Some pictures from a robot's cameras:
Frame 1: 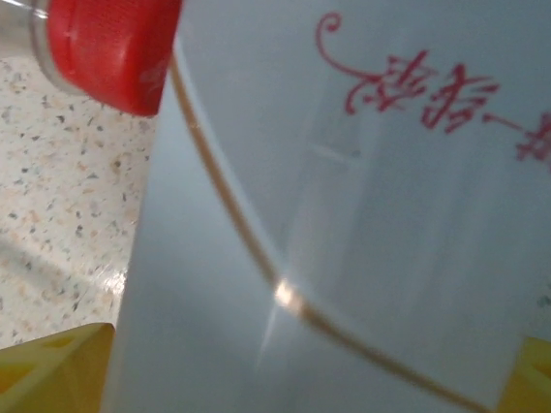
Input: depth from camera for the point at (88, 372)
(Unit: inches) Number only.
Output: 3
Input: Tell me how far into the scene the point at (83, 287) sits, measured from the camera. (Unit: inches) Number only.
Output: 5
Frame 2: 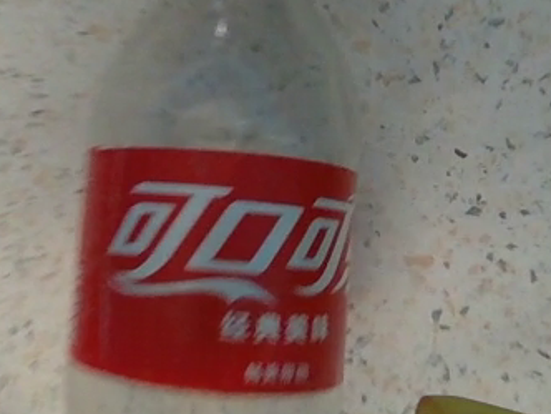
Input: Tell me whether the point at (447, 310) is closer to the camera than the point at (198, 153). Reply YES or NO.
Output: NO.
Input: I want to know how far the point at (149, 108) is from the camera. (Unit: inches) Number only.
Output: 5
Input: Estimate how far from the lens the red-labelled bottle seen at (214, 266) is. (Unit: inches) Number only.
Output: 5
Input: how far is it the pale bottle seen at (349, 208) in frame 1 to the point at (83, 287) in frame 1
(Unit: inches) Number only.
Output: 4
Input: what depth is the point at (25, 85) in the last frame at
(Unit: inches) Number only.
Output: 7
